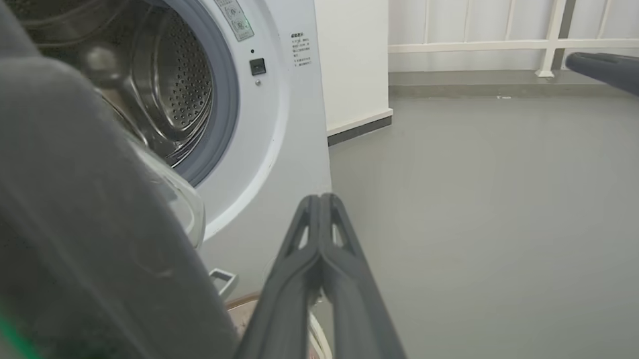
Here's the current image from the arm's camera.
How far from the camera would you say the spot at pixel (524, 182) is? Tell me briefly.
Maybe 98.1 cm.
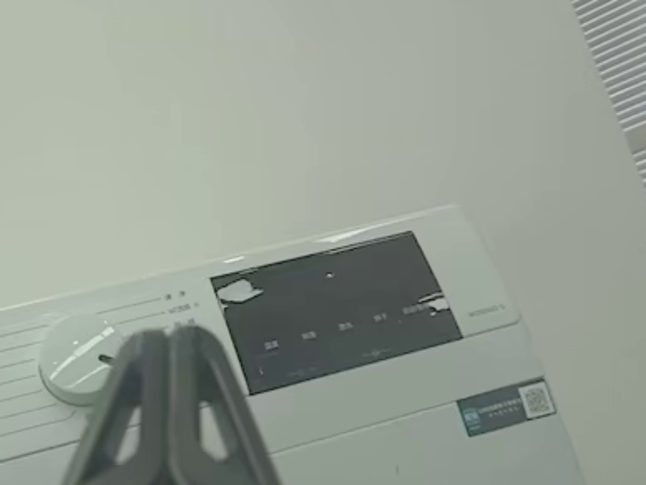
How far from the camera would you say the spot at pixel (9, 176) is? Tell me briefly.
Maybe 109.6 cm.
